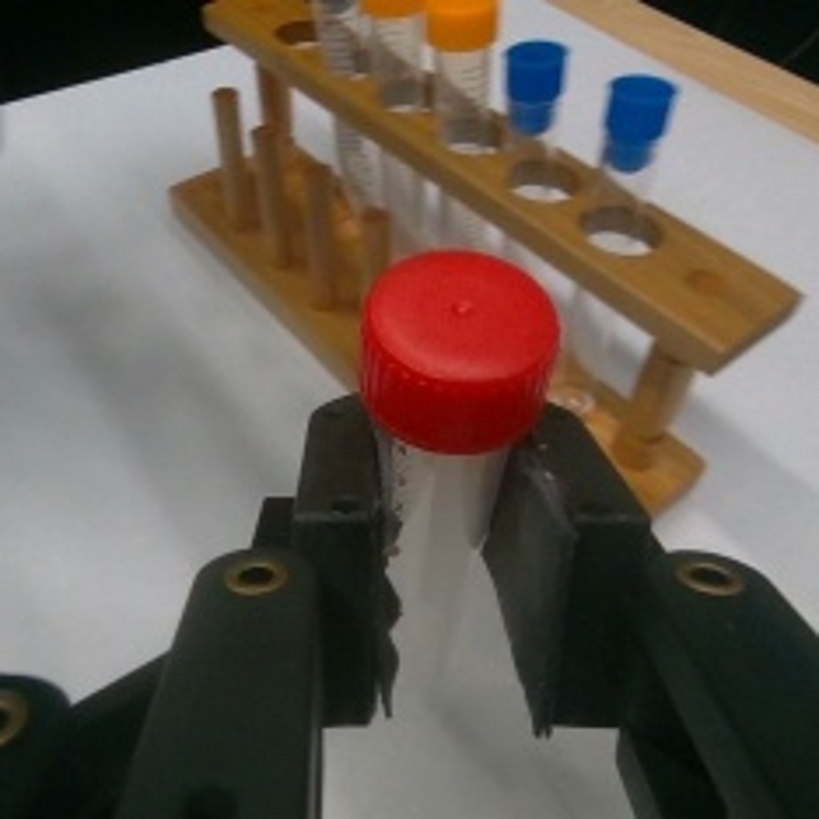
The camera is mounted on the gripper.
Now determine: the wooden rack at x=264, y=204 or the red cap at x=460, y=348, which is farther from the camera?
The more distant is the wooden rack.
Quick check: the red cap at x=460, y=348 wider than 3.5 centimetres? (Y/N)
N
